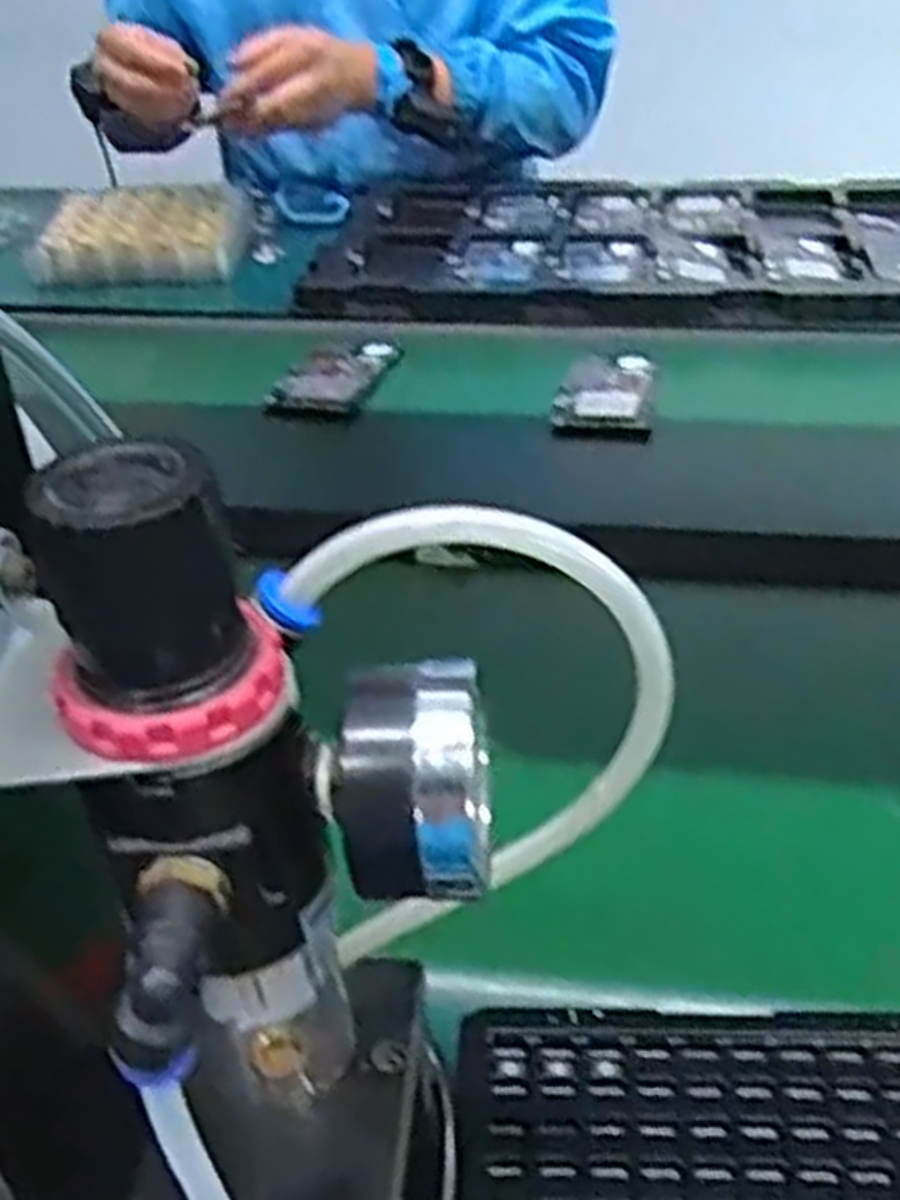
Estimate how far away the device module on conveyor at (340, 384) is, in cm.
92.3
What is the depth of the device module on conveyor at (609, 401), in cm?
88.4
